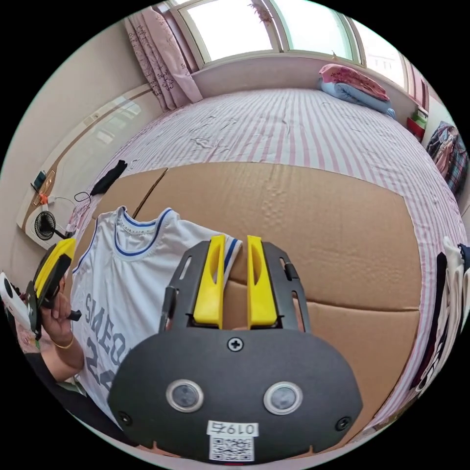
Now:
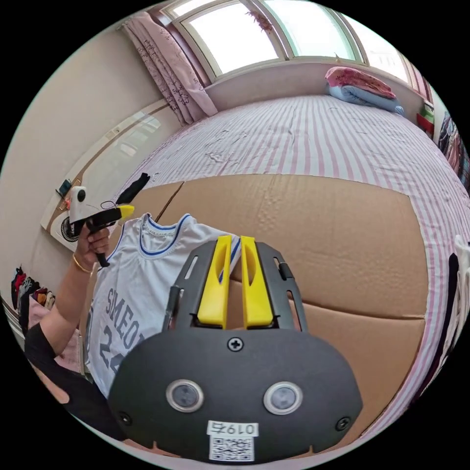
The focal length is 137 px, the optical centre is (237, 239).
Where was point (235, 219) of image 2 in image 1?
[234, 211]
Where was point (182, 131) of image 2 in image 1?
[163, 117]
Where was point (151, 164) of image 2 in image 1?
[128, 151]
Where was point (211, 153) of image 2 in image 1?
[197, 139]
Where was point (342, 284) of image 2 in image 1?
[353, 282]
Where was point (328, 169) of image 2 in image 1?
[328, 163]
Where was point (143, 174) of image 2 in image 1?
[120, 161]
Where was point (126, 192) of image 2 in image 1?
[101, 182]
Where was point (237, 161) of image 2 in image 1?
[228, 147]
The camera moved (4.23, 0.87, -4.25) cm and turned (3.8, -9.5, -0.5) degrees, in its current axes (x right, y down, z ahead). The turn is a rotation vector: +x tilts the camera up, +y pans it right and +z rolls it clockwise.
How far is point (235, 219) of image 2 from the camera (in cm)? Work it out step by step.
Match in image 1: (234, 211)
Lens distortion: small
With the camera's turn undone = (234, 211) rotated by (-3.8, 9.5, 0.5) degrees = (257, 220)
Parallax in x = 257 - 235 = 22 px
Pixels from centre = 257 - 237 = 20 px
Depth = (focal length × move right - pixels from centre × move ahead) / parallax = (137 × 4.23 - 20 × (-4.25)) / 22 = (579.51 - (-85)) / 22 = 664.51 / 22 = 30.2 cm
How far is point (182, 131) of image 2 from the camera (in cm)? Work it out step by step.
Match in image 1: (163, 117)
Lens distortion: too large to triangulate
Depth by eye ≈ 140.2 cm
